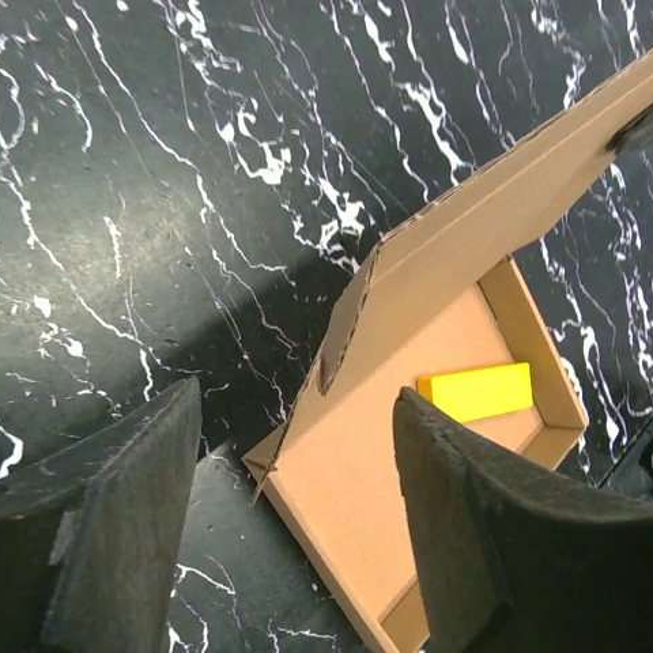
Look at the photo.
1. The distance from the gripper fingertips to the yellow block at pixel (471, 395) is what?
20.7 cm
